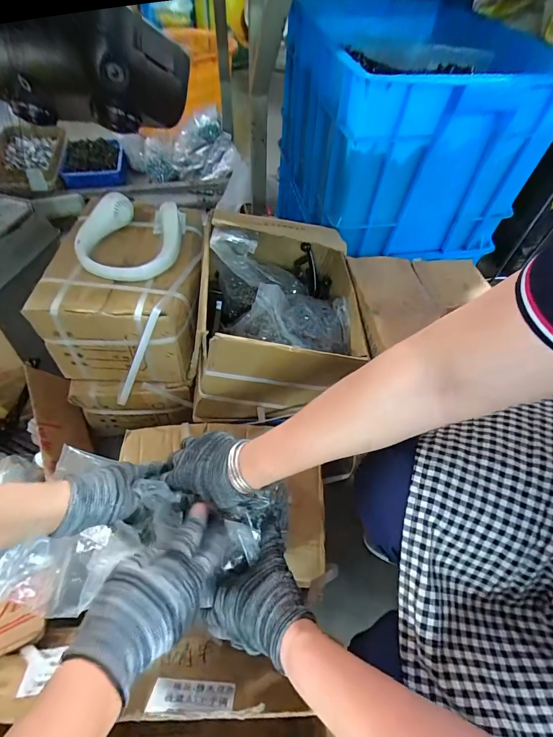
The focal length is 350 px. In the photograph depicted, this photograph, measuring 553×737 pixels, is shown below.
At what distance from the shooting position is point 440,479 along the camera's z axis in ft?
1.055

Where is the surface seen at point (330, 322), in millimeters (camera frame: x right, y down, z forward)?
(86, -73, 556)

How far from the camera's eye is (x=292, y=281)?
2.033ft

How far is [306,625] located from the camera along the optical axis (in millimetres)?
309

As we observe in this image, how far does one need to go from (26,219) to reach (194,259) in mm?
748

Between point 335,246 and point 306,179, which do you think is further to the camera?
point 306,179

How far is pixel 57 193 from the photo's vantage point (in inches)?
45.48

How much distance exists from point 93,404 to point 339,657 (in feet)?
1.869

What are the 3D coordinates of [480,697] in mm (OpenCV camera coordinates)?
(158, 256, 272)

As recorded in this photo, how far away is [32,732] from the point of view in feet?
0.730

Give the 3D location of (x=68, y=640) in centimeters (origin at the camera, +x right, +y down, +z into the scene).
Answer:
(-24.2, 31.6, 40.6)

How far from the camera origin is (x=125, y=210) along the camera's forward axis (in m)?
0.650

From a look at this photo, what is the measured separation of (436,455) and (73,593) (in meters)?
0.437

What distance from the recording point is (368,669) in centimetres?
28.2

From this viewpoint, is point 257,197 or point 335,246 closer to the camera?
point 335,246

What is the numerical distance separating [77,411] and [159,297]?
320 millimetres

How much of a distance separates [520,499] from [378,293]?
13.67 inches

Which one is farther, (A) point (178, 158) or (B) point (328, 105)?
(A) point (178, 158)

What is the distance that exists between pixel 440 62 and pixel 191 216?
1.763 ft

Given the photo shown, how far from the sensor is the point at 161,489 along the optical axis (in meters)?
0.392

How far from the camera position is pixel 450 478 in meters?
0.320

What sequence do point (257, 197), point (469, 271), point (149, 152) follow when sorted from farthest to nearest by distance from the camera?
point (149, 152) > point (257, 197) > point (469, 271)

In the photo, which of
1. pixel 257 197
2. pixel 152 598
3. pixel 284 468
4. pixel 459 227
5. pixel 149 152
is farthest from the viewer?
pixel 149 152
